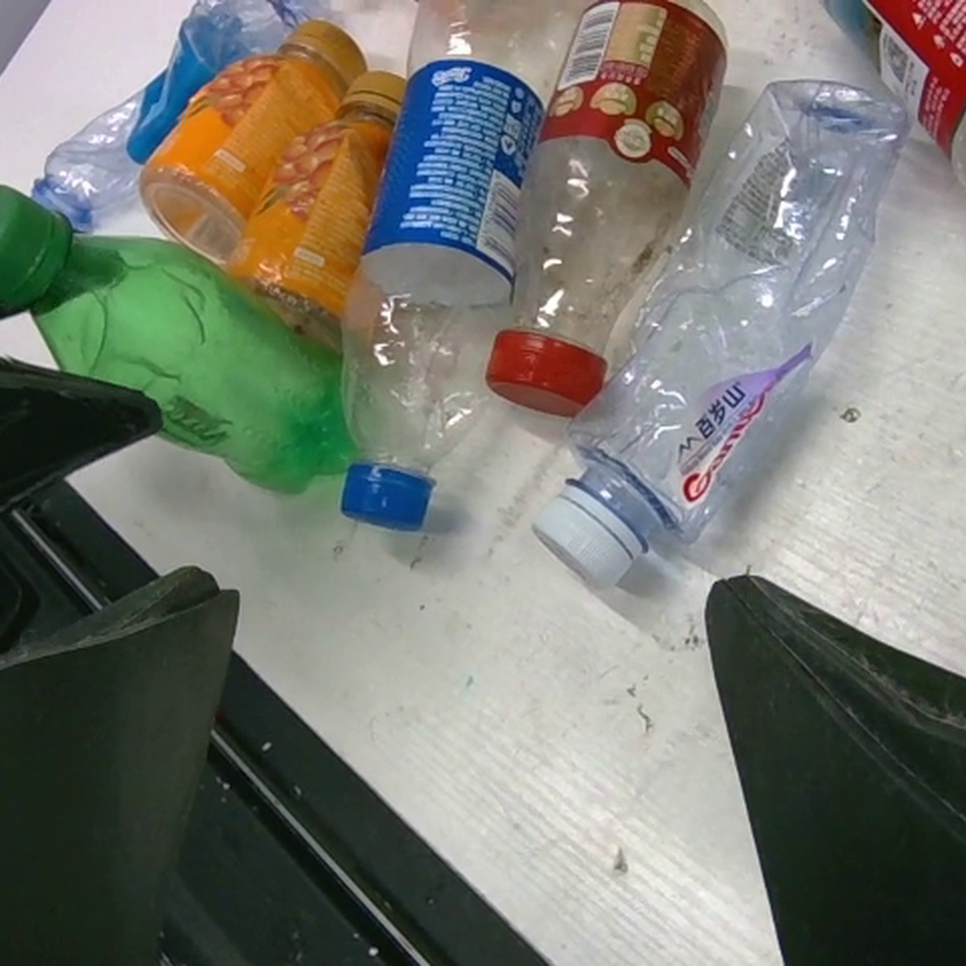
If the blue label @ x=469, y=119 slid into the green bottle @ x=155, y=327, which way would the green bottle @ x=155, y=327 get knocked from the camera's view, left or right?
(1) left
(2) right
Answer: 1
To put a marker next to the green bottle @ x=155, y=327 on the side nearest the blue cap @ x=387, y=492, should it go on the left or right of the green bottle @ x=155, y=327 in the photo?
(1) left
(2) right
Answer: 2
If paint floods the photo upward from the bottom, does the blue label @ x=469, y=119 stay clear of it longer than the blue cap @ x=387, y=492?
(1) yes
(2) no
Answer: 1
